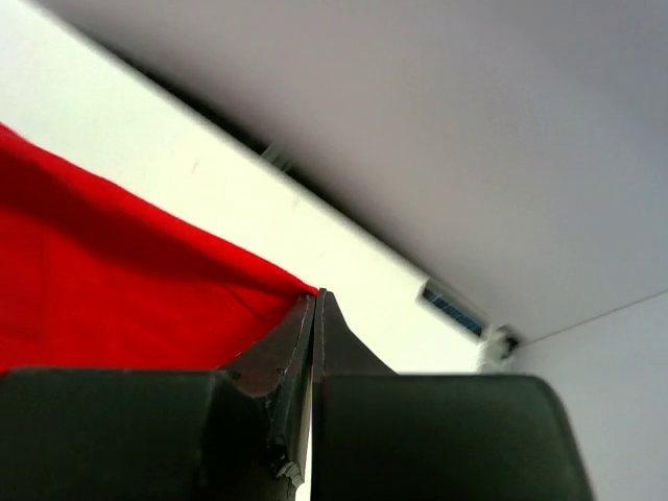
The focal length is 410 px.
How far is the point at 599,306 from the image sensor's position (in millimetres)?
489

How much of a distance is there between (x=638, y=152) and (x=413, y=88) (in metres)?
0.212

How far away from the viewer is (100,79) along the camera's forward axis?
50.0cm

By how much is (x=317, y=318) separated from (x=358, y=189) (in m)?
0.462

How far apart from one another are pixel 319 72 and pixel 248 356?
43.7 cm

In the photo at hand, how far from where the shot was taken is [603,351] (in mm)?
465

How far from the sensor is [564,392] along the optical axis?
480 millimetres

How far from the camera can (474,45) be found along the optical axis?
0.361m

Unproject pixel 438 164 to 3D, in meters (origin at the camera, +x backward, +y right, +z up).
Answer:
(-0.468, 0.120, 0.106)

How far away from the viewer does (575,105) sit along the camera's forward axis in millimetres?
355

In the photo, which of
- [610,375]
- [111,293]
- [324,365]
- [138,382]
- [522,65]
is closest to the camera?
[138,382]

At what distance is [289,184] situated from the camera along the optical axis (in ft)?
1.779

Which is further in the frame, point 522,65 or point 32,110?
point 32,110

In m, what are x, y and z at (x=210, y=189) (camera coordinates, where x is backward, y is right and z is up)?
(-0.490, -0.149, 0.081)

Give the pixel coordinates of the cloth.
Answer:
(115, 271)

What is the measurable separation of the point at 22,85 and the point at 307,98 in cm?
32.1

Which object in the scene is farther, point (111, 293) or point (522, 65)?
point (522, 65)

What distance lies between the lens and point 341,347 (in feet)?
0.307
